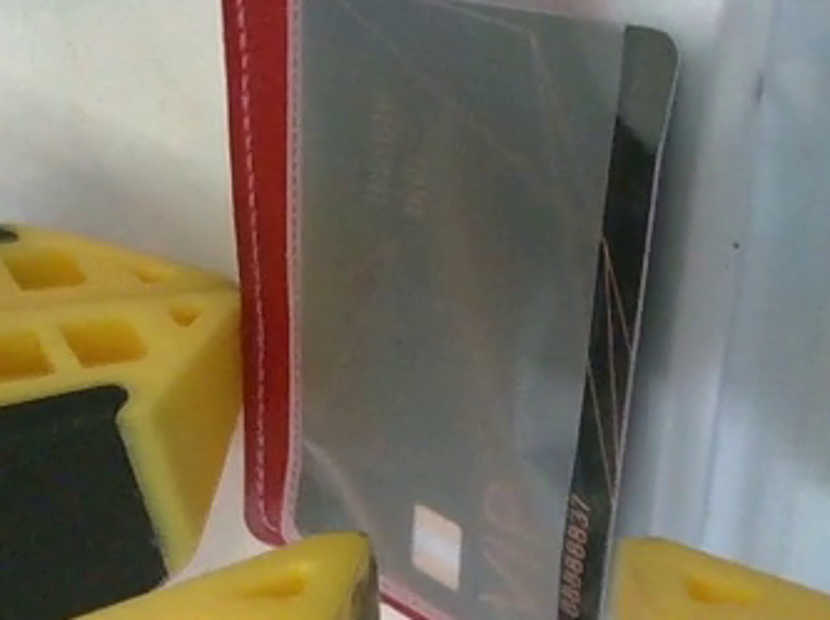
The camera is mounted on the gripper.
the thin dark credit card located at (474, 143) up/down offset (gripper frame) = up: 0.03 m
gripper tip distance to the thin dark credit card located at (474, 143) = 0.05 m
